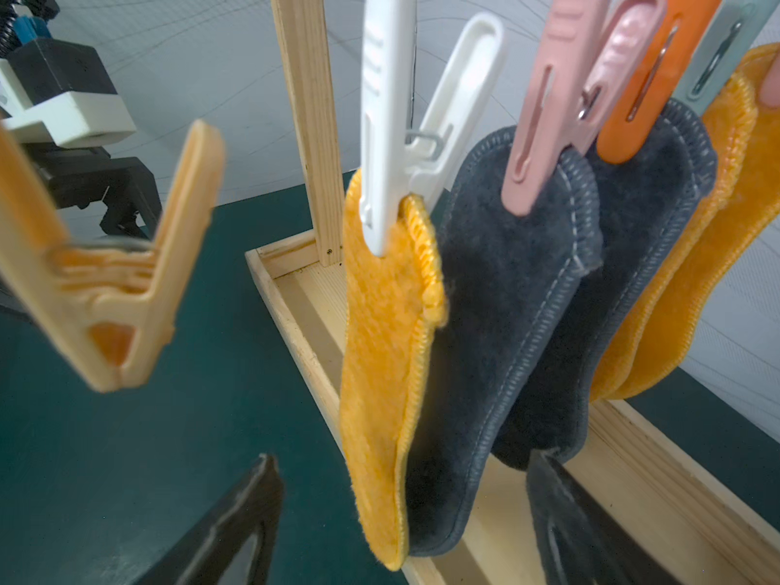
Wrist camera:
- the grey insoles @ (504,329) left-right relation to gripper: Right.
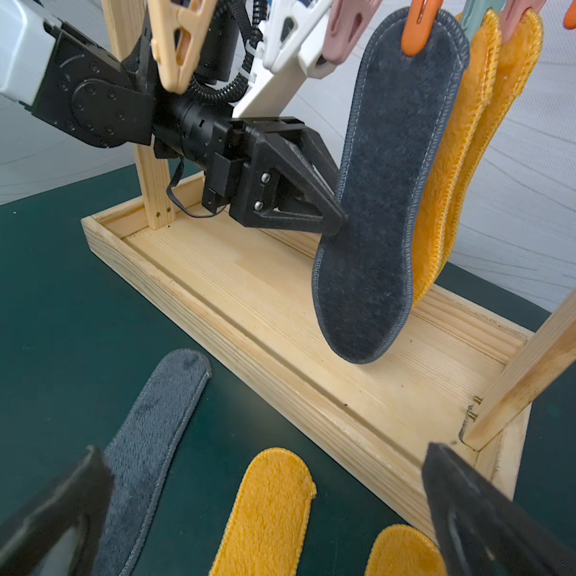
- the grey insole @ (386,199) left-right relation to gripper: Right.
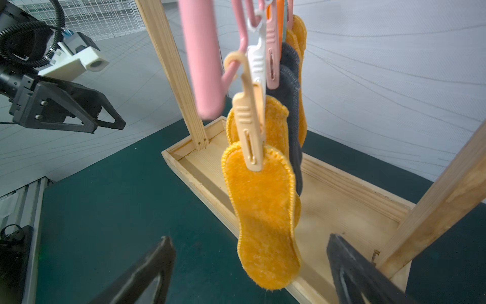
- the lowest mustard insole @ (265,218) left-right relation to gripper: Right.
